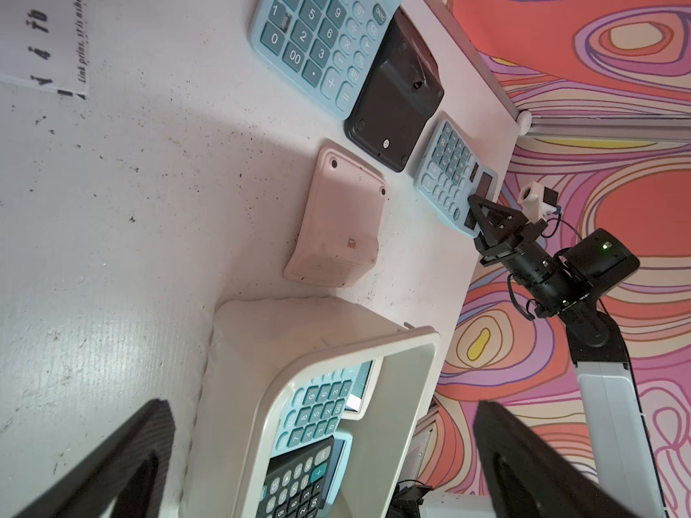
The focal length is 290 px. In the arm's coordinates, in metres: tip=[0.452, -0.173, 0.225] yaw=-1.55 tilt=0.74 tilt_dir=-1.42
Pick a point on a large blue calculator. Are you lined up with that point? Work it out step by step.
Large blue calculator: pixel (322, 49)
Spot straight below the gripper: (168, 246)
Error right in the picture ≈ 0.149 m
Error up in the picture ≈ 0.146 m
Picture right, in the arm's axes = (cos(yaw), sin(yaw)) = (cos(-1.55), sin(-1.55)) = (0.021, -1.000)
Picture up, in the arm's axes = (-sin(yaw), cos(yaw)) = (1.000, 0.021)
Move = error right × picture right + error up × picture up = 0.149 × (0.021, -1.000) + 0.146 × (1.000, 0.021) = (0.149, -0.146) m
New position = tip + move = (0.452, -0.173) + (0.149, -0.146) = (0.601, -0.319) m
Distance to move = √(0.149² + (-0.146)²) = 0.209 m
Lined up (within 0.02 m)? 0.209 ≥ 0.02, so no
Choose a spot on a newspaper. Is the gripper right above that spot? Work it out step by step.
Newspaper: pixel (12, 40)
Spot straight below the gripper: (168, 246)
Error right in the picture ≈ -0.052 m
Error up in the picture ≈ 0.119 m
Picture right, in the arm's axes = (cos(yaw), sin(yaw)) = (cos(-1.55), sin(-1.55)) = (0.021, -1.000)
Picture up, in the arm's axes = (-sin(yaw), cos(yaw)) = (1.000, 0.021)
Move = error right × picture right + error up × picture up = -0.052 × (0.021, -1.000) + 0.119 × (1.000, 0.021) = (0.118, 0.054) m
New position = tip + move = (0.452, -0.173) + (0.118, 0.054) = (0.570, -0.119) m
Distance to move = √(0.118² + 0.054²) = 0.130 m
Lined up (within 0.02 m)? 0.130 ≥ 0.02, so no
